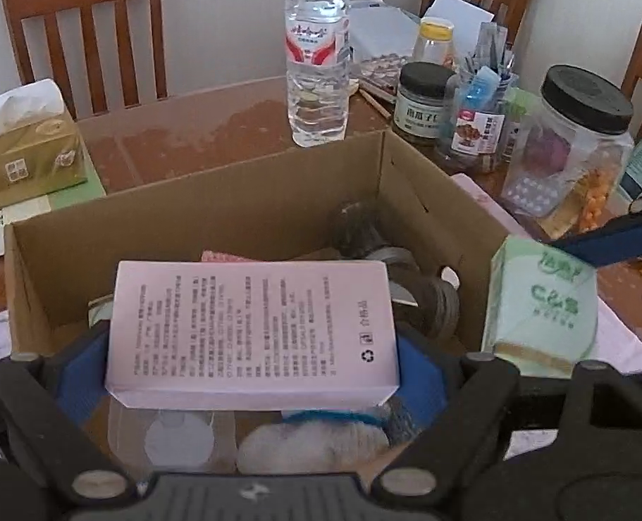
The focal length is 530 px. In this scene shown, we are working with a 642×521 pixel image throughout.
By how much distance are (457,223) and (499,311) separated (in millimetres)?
184

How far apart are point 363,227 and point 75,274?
220 mm

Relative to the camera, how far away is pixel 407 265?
1.231ft

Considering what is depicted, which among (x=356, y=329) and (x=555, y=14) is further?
(x=555, y=14)

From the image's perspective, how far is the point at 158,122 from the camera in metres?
0.592

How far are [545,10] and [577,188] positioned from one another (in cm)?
96.7

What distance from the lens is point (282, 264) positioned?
0.149m

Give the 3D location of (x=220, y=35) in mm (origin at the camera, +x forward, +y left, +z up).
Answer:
(1275, 256, 591)

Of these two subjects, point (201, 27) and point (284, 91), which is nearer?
point (284, 91)

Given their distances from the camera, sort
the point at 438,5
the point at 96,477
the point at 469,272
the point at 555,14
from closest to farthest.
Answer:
the point at 96,477 → the point at 469,272 → the point at 555,14 → the point at 438,5

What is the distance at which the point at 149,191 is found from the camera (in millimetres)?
326

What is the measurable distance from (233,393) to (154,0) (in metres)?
1.204

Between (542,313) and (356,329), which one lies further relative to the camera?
(542,313)

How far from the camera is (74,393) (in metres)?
0.108

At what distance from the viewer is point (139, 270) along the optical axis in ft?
0.464

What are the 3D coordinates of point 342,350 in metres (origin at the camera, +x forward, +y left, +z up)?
(0.139, -0.006, -0.024)

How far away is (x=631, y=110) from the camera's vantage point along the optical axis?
40.3 cm

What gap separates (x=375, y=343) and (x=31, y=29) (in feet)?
3.940

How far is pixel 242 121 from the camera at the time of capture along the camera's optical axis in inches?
23.99

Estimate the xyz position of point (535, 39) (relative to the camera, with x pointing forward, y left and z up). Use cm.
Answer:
(123.0, -58.9, 56.6)

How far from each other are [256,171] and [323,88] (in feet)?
0.664

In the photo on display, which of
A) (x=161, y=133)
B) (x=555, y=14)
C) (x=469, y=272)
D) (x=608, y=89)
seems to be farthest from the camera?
(x=555, y=14)

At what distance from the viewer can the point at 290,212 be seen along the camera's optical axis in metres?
0.401
